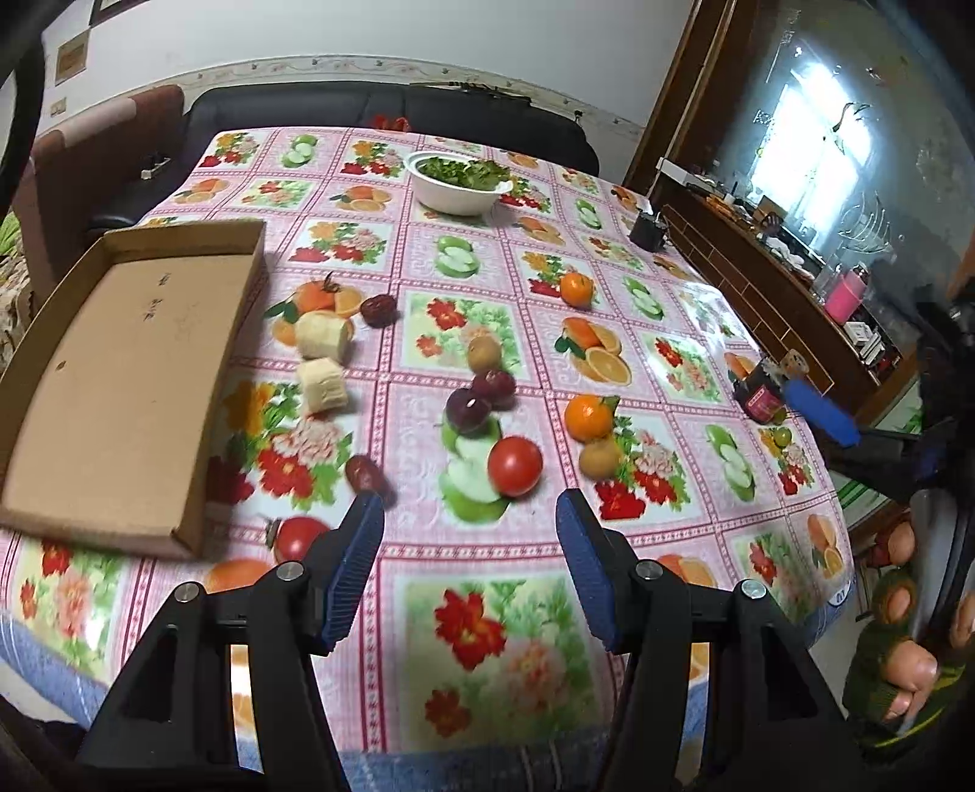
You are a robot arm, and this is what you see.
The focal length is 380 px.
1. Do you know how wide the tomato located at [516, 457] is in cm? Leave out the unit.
3.1
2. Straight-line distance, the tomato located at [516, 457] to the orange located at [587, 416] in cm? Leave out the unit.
6.9
